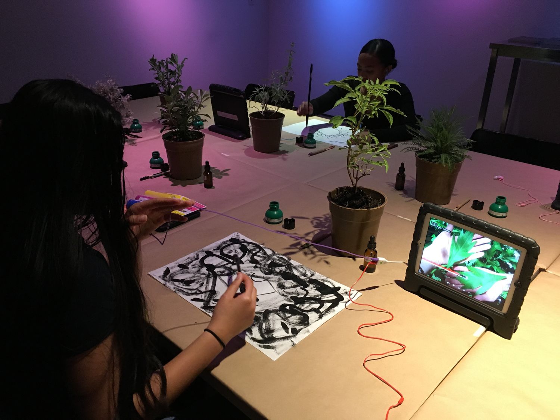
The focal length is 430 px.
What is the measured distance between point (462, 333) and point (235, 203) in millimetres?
865

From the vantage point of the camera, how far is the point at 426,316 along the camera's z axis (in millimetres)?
1006

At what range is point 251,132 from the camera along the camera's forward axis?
7.61 ft

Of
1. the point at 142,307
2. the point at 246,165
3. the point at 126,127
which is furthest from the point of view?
the point at 126,127

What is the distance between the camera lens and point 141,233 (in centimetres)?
117

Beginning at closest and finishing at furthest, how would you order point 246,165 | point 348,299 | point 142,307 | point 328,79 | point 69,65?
1. point 142,307
2. point 348,299
3. point 246,165
4. point 69,65
5. point 328,79

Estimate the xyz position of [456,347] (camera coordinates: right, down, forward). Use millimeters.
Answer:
(379, 296, 915)

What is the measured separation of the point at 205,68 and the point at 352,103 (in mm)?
2188

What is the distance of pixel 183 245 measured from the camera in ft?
4.18

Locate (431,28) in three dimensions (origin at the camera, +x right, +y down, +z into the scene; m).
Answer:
(1.29, -1.54, 3.62)

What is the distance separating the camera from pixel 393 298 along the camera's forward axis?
106cm

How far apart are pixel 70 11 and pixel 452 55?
10.2 ft

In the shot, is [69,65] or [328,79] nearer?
[69,65]

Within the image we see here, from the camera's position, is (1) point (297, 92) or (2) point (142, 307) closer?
(2) point (142, 307)

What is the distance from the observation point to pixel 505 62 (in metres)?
3.34

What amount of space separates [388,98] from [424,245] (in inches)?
62.3

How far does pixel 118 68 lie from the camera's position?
12.1 feet

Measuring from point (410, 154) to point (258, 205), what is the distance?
0.92 metres

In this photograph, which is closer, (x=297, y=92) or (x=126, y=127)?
(x=126, y=127)

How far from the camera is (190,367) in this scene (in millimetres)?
826

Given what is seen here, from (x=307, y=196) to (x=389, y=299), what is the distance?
623 mm

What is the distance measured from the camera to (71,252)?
0.68 metres

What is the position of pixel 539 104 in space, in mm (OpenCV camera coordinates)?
(2017, -819, 3309)
